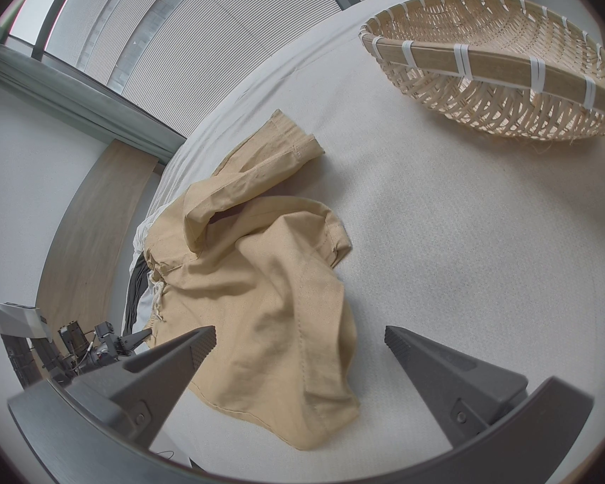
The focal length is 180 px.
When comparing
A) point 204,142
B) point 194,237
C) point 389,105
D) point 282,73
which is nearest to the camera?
point 389,105

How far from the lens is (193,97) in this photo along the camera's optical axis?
86.0 cm

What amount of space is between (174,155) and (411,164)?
1439mm

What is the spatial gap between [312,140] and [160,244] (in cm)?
32.1

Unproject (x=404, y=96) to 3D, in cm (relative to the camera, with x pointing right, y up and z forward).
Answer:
(10.7, 15.0, 14.2)

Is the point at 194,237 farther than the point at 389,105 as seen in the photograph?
Yes

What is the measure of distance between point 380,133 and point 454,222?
0.106 m

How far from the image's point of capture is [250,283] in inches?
6.60

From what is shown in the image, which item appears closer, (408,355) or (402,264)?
(408,355)

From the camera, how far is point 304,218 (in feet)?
0.473

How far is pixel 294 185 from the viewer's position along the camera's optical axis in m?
0.192

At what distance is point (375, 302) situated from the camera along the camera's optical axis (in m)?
0.114

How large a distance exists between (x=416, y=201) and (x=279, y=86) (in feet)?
1.397

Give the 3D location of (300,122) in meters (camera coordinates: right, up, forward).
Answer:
(-0.002, 0.171, 0.233)

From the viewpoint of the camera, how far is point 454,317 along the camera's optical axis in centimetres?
8.2

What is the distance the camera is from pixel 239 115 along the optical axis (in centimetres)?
42.1

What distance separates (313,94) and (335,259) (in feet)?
0.896

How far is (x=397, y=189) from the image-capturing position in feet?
0.405

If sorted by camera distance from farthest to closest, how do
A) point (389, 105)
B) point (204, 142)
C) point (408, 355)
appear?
1. point (204, 142)
2. point (389, 105)
3. point (408, 355)

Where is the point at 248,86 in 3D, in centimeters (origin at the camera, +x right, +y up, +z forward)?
(-21.2, 61.2, 56.3)

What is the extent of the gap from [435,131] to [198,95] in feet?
4.462

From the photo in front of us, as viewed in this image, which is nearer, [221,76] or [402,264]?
[402,264]

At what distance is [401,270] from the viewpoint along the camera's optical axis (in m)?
0.109
